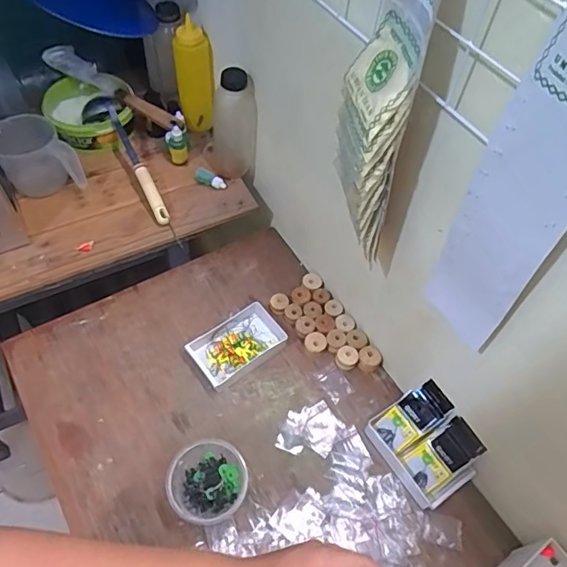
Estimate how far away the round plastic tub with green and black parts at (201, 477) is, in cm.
66.7
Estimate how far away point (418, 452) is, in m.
0.659
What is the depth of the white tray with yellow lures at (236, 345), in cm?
79.8
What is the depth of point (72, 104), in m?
0.882
